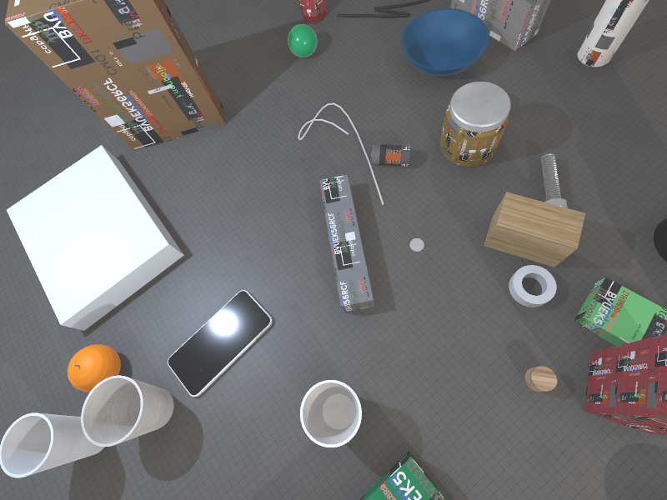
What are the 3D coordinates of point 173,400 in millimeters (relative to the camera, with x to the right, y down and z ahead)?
(-228, 214, 538)

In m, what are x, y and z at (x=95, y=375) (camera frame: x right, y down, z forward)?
(-0.324, 0.171, 0.515)

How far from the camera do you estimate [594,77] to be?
646 millimetres

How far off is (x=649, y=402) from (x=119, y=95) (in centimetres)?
79.2

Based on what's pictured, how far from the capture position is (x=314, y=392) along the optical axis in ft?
1.493

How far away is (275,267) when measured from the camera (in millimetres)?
594

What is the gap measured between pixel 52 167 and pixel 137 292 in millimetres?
348

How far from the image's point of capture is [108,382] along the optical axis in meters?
0.472

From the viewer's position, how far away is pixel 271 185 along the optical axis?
653mm

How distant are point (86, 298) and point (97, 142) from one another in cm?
35.2

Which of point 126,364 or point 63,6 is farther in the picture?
point 126,364

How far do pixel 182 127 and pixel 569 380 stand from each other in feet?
2.404

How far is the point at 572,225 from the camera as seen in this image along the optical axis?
48.3cm

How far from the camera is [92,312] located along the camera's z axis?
0.578 meters

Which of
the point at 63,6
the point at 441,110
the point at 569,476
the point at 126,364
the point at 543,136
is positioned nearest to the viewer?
the point at 569,476

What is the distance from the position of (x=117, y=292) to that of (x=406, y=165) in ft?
1.625

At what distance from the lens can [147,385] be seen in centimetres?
49.3

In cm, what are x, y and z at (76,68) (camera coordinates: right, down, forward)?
(-37.6, -26.5, 55.3)

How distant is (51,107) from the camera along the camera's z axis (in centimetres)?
80.0

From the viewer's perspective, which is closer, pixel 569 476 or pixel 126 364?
pixel 569 476

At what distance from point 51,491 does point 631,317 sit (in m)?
0.797

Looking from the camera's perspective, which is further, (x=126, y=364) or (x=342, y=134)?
(x=342, y=134)

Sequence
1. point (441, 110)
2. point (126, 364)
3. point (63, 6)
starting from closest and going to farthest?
point (63, 6)
point (126, 364)
point (441, 110)
